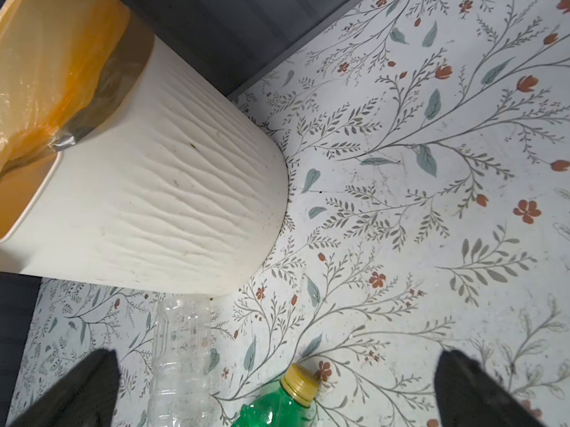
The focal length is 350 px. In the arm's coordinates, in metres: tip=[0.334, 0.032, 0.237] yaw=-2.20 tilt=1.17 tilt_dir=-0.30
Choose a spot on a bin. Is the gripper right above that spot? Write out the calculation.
Bin: at (145, 187)
Spot straight below the gripper: (474, 396)
Gap right in the picture ≈ -0.162 m
Gap up in the picture ≈ 0.132 m
Picture right, in the arm's axes = (cos(yaw), sin(yaw)) = (cos(-2.20), sin(-2.20)) = (-0.589, -0.808)
Picture up, in the arm's axes = (-sin(yaw), cos(yaw)) = (0.808, -0.589)
Move = gap right × picture right + gap up × picture up = -0.162 × (-0.589, -0.808) + 0.132 × (0.808, -0.589) = (0.202, 0.053) m
Goal = tip + move = (0.334, 0.032) + (0.202, 0.053) = (0.536, 0.085) m
Distance to move = √(0.202² + 0.053²) = 0.209 m
Lined up (within 0.02 m)? 0.209 ≥ 0.02, so no
